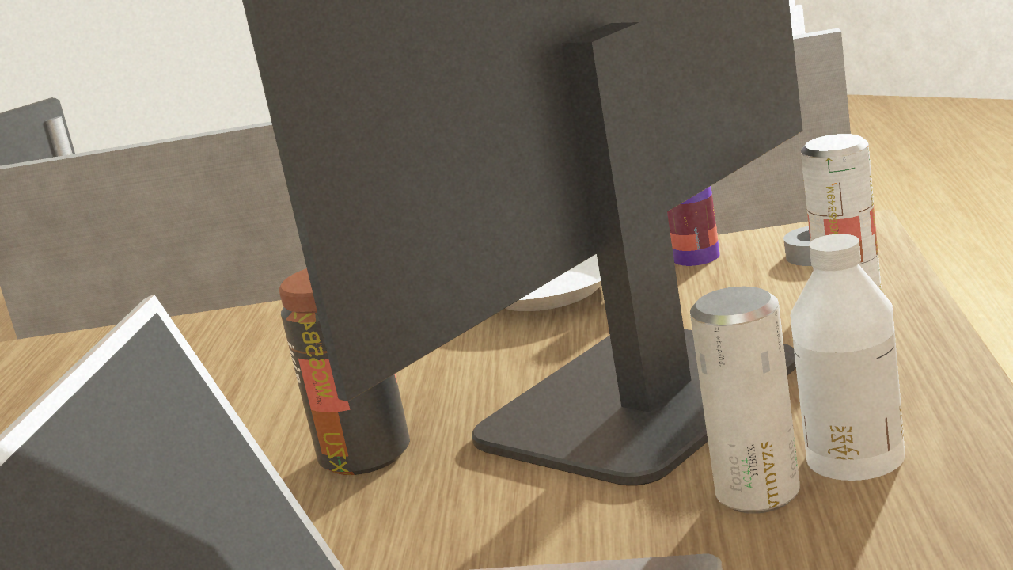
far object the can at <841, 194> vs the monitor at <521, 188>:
can
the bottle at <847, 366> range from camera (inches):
33
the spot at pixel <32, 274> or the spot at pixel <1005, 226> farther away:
spot at pixel <1005, 226>
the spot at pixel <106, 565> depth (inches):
26
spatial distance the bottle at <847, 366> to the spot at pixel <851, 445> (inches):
2
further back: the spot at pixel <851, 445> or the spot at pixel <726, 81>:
spot at pixel <726, 81>
